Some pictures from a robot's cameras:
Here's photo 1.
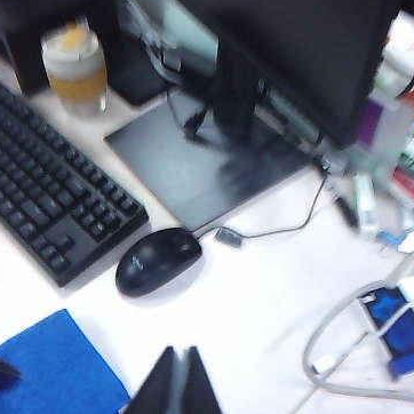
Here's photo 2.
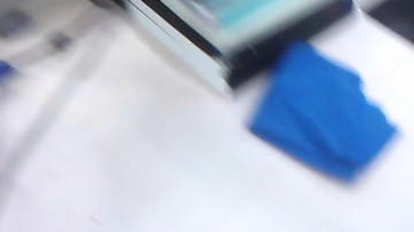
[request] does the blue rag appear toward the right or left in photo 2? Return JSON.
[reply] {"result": "right"}
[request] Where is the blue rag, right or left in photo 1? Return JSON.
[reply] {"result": "left"}
